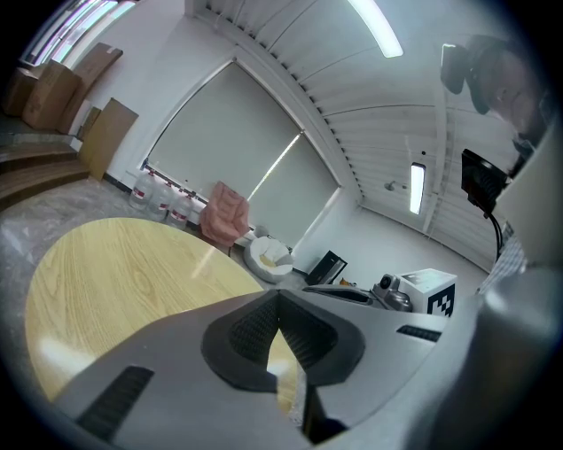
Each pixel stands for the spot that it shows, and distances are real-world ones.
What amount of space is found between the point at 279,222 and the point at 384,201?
2697 mm

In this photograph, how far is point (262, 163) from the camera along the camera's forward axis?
2.127 m

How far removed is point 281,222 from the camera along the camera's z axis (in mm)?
2786

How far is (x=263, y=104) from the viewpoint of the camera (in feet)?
5.625

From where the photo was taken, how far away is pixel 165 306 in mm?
171

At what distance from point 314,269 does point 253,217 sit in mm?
2177

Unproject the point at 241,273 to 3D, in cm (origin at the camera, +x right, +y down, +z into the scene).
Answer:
(-15.1, 18.4, 48.0)

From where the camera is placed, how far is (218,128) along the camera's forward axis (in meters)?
1.582

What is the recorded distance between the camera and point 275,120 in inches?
74.92

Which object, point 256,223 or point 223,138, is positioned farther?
point 256,223

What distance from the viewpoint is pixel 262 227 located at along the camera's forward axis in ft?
8.392

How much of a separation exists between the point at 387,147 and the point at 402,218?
1882 mm

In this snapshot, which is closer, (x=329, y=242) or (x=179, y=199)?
(x=179, y=199)

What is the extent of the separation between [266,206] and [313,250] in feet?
5.698

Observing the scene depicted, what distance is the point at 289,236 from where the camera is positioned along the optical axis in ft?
9.971

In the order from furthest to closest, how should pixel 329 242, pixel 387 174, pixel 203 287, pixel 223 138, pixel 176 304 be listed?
pixel 329 242, pixel 387 174, pixel 223 138, pixel 203 287, pixel 176 304

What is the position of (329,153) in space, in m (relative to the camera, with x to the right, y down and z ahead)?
(0.973, -1.445, 2.451)

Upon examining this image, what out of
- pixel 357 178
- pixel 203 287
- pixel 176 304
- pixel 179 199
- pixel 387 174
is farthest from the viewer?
pixel 357 178

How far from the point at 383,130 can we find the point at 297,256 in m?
2.974

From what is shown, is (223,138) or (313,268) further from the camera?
(313,268)

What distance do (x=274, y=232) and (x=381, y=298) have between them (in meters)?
2.676

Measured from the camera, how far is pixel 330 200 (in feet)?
10.559

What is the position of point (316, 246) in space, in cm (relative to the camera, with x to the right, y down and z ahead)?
(91.7, 56.2, 338.2)
